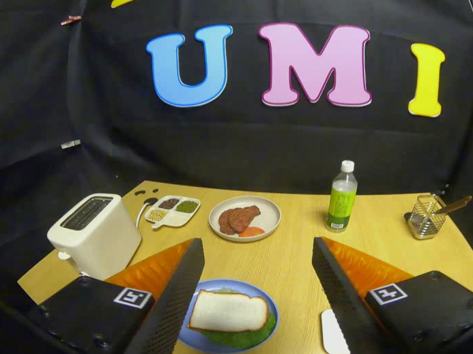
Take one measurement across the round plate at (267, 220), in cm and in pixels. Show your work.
Real span ≈ 20.1 cm
Edge pixels: (209, 218), (280, 218)
Apparent span = 280 - 209 = 71 px
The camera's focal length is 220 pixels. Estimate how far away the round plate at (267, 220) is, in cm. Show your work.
Depth = focal length * real span / apparent span = 220 * 20.1 / 71 = 62.3 cm
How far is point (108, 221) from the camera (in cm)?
37.0
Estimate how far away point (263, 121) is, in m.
0.725
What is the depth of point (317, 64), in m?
0.622
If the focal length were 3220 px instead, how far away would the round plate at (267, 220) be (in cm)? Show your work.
Depth = focal length * real span / apparent span = 3220 * 20.1 / 71 = 911.6 cm
